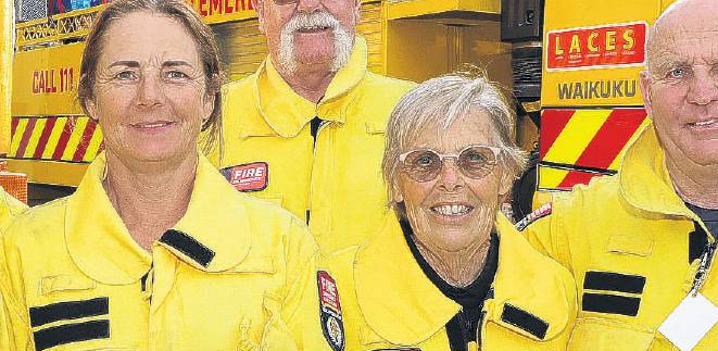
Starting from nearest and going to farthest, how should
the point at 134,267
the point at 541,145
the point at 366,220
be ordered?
the point at 134,267 → the point at 366,220 → the point at 541,145

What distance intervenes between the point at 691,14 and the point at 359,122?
38.5 inches

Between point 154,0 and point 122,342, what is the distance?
1.98 feet

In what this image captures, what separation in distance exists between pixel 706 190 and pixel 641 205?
149mm

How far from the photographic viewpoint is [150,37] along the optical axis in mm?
1877

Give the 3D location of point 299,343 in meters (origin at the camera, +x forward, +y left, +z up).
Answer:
(1.84, 0.10, -0.28)

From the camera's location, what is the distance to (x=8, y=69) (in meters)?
2.89

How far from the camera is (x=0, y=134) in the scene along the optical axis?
2857mm

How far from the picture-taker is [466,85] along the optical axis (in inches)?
83.6

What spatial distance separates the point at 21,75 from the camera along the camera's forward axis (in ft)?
23.8

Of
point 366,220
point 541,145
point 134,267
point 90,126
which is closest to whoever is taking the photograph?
point 134,267

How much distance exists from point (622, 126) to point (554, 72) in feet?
1.09

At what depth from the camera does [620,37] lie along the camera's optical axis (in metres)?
3.58

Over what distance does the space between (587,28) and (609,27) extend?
82 millimetres

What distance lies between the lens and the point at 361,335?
2.00 meters

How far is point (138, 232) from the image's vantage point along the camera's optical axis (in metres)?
1.89

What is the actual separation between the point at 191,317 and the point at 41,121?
561 cm

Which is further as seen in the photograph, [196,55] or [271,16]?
[271,16]

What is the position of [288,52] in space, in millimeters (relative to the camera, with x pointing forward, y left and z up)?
(2910, 188, 325)

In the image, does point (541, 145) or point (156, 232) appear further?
point (541, 145)

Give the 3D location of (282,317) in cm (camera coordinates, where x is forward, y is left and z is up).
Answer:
(186, 13, -24)

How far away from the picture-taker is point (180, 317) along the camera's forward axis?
1780 mm

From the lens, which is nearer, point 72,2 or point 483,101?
point 483,101
